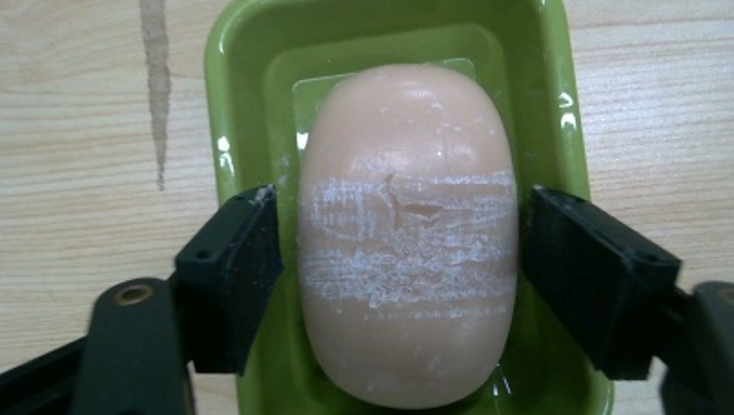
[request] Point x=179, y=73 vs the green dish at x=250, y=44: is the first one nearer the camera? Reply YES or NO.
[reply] NO
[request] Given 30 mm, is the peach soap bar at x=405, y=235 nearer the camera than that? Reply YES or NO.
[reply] NO
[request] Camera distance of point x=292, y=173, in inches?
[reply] 4.2 in
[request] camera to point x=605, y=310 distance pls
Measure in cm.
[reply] 6.9 cm
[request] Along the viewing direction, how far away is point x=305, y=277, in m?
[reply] 0.086 m
